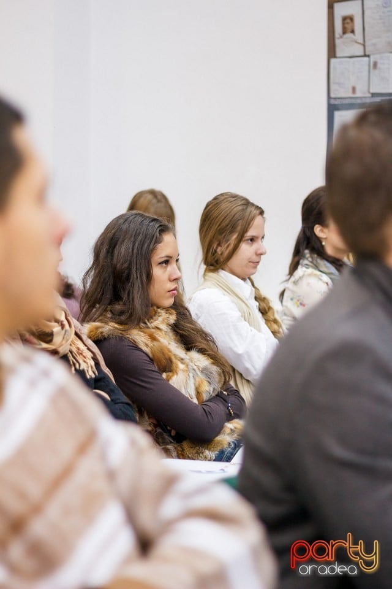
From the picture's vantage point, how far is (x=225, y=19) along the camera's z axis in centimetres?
841

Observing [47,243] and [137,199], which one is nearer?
[47,243]

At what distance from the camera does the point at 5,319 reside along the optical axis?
1.49m

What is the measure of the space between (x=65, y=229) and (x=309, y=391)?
1.39ft

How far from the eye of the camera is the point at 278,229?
8.35 m

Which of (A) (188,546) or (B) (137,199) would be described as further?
(B) (137,199)

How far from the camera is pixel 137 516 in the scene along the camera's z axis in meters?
1.53

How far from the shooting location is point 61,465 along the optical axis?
147 centimetres

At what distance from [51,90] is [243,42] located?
56.2 inches

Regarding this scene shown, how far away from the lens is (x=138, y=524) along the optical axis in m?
1.53

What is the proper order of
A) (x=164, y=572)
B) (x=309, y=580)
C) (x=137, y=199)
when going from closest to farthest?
(x=164, y=572)
(x=309, y=580)
(x=137, y=199)

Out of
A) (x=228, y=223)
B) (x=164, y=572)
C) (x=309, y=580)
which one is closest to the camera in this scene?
(x=164, y=572)

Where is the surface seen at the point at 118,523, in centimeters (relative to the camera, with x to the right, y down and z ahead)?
(-8, 24, 147)

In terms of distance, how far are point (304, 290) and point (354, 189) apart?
4.17 m

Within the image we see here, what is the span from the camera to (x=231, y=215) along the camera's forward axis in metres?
6.26

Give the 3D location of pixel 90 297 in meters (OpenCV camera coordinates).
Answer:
(-0.36, 0.01, 4.73)

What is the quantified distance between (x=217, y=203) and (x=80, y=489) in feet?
16.2

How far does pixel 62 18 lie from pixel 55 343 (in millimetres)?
4177

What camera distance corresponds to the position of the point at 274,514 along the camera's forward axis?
6.49 ft

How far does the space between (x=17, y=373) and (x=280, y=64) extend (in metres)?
6.92

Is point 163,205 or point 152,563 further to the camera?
point 163,205

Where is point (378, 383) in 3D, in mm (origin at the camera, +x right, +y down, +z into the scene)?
(246, 120, 1859)

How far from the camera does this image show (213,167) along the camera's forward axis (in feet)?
28.0
